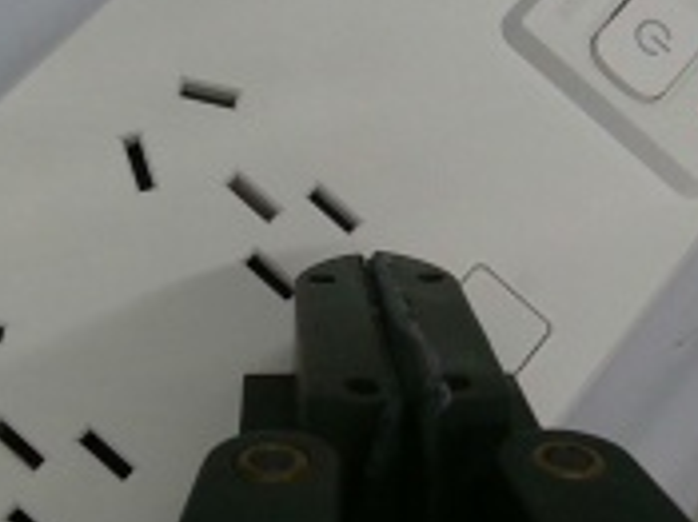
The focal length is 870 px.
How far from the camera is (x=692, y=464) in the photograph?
0.15 meters

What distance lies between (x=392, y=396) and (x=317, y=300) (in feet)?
0.06

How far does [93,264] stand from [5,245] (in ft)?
0.04

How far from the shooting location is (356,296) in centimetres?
9.4

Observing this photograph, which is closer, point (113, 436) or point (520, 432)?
point (520, 432)

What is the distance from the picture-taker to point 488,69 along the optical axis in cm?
12.9

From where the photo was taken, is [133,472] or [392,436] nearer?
[392,436]

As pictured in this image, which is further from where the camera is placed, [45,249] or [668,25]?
[668,25]

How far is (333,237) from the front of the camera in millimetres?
119

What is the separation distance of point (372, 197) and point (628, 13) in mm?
48

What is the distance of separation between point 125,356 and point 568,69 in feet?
0.24

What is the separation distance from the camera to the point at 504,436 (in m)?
0.08

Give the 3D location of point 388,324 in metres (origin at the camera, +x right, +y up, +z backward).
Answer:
(0.004, -0.007, -0.092)

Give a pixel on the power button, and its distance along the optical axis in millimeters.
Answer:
(644, 41), 131 millimeters

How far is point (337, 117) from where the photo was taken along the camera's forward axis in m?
0.12

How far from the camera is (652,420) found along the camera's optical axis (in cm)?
14.6

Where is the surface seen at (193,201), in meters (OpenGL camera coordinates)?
(-0.021, 0.008, -0.117)

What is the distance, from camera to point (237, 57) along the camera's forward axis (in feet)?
0.40
